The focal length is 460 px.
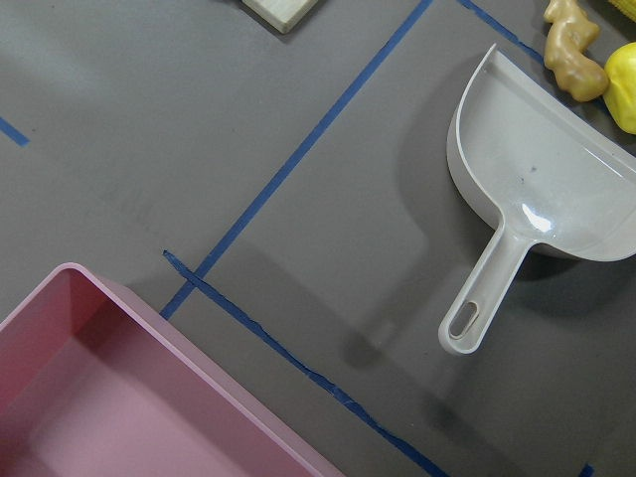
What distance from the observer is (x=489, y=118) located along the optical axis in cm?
46.6

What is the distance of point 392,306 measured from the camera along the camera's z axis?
1.421 feet

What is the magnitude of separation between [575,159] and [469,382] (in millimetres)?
248

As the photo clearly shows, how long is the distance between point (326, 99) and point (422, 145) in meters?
0.106

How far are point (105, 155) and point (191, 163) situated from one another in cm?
8.0

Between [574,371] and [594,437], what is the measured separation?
62 mm

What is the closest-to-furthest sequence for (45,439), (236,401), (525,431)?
(236,401) → (45,439) → (525,431)

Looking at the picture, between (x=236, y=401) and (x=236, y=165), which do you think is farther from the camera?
(x=236, y=165)

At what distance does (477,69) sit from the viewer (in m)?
0.443

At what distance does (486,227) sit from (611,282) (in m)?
0.135

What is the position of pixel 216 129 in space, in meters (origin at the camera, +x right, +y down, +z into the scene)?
(-0.099, -0.108, 0.446)

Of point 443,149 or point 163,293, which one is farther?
point 443,149

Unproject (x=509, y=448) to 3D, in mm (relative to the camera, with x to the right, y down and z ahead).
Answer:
(174, 189, 421)

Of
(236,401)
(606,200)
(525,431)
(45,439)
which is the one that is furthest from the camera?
(606,200)

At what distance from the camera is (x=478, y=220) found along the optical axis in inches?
17.77

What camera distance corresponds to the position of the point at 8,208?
0.421 meters

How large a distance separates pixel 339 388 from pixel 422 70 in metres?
0.324

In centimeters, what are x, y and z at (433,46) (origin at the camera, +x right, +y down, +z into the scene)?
(11.9, -20.1, 47.6)

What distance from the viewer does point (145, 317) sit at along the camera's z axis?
13.47 inches

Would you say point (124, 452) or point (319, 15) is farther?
point (319, 15)

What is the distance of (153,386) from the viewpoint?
0.404m

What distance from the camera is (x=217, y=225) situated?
17.04 inches

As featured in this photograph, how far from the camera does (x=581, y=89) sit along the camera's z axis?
1.518ft
